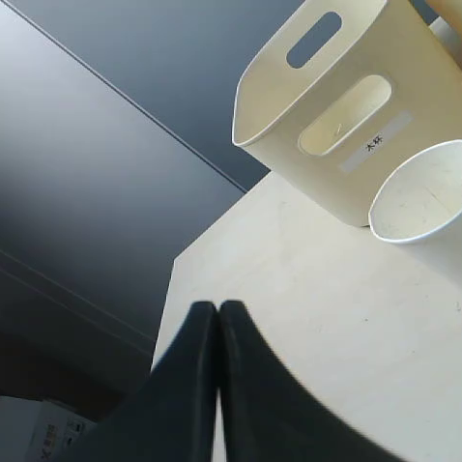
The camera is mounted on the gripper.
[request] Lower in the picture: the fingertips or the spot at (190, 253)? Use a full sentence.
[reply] The fingertips are lower in the picture.
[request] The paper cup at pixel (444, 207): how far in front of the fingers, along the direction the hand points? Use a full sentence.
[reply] The approach depth from the fingertips to the paper cup at pixel (444, 207) is about 213 millimetres.
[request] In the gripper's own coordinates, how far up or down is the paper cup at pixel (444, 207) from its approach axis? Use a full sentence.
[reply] The up/down offset of the paper cup at pixel (444, 207) from the tool axis, in the tool frame, is 43 millimetres down.
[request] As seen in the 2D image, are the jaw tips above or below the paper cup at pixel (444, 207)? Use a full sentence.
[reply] The jaw tips appear below the paper cup at pixel (444, 207) in the 2D image.
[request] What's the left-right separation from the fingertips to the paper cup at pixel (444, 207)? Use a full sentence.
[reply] The lateral offset of the paper cup at pixel (444, 207) from the gripper fingertips is 160 millimetres to the right.
